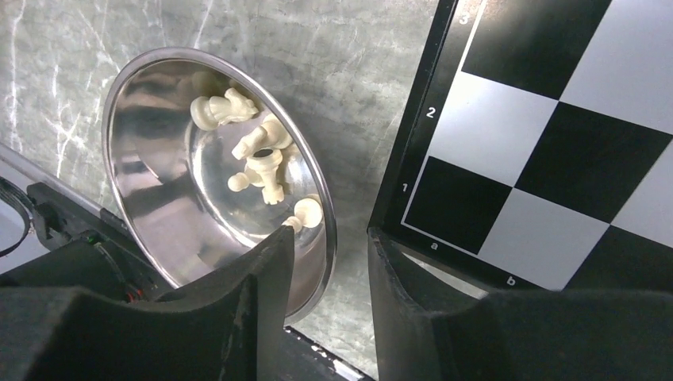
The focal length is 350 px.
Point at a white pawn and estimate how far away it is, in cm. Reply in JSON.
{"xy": [216, 110], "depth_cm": 17.4}
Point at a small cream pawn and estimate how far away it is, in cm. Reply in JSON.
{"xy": [307, 218], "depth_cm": 18.0}
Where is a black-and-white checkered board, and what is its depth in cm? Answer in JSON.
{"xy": [545, 180], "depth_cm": 11.6}
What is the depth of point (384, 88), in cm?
14.5
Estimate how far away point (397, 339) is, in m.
0.07
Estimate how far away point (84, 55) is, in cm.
21.9
